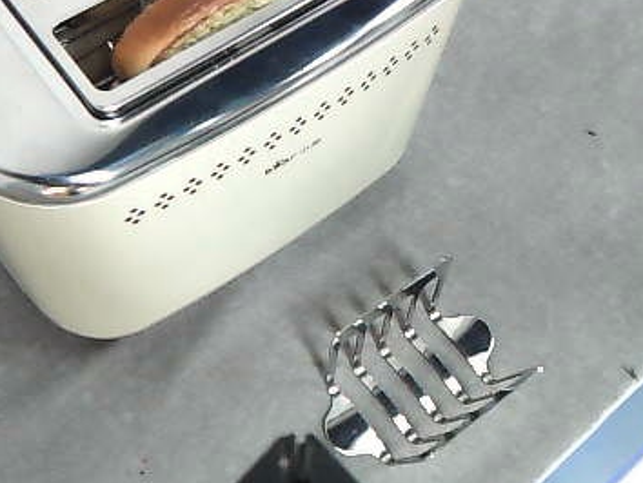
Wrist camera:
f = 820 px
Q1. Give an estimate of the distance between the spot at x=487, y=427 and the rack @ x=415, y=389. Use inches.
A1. 1.8

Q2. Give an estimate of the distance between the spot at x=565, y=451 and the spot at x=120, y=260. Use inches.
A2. 10.5

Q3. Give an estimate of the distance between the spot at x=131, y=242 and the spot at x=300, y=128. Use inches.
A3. 3.4

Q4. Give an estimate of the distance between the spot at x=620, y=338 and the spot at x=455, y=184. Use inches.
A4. 5.3

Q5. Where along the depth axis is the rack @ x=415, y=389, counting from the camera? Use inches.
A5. 18.1

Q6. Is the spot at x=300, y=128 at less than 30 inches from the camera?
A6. Yep

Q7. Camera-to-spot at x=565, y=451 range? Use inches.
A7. 17.9

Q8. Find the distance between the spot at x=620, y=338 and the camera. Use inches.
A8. 19.2

